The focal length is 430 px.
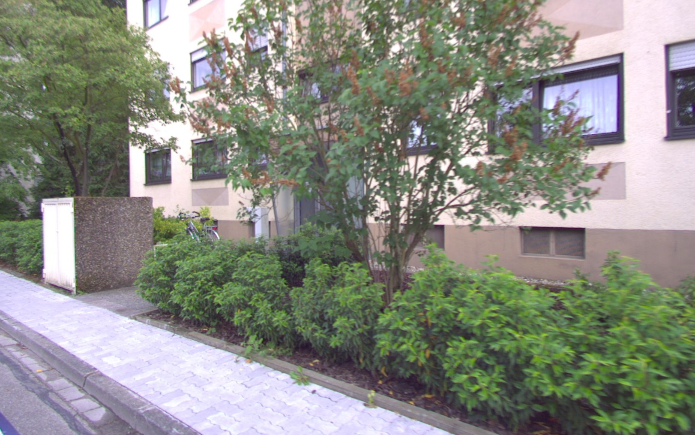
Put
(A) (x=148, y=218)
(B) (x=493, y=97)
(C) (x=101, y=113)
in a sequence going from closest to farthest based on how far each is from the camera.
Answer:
(B) (x=493, y=97) → (A) (x=148, y=218) → (C) (x=101, y=113)

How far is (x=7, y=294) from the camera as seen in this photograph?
708cm

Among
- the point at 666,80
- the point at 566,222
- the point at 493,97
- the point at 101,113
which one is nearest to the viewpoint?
the point at 493,97

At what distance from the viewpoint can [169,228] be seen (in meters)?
10.4

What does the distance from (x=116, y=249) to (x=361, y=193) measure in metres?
5.23

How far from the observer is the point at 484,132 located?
3230 mm

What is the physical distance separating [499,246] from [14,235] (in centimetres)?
1025

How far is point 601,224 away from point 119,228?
25.0ft

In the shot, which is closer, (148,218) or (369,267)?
(148,218)

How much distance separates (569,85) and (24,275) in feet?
33.2

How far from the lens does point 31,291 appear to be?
7186 millimetres

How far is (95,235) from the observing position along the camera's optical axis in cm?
687

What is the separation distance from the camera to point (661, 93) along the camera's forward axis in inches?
231

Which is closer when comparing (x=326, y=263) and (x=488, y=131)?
(x=488, y=131)

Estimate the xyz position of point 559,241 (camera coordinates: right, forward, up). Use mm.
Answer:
(3286, 6804, -363)

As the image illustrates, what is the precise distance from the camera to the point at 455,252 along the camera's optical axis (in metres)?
7.79

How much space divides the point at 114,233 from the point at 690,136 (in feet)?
28.2

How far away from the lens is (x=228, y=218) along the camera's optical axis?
12.1 meters

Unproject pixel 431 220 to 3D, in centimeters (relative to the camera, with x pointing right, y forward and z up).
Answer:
(73, 375, -3)

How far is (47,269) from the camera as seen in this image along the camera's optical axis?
293 inches

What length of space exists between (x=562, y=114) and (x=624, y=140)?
3.66 metres

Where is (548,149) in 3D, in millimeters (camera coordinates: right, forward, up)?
(1873, 4069, 623)

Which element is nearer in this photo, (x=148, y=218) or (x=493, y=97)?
(x=493, y=97)
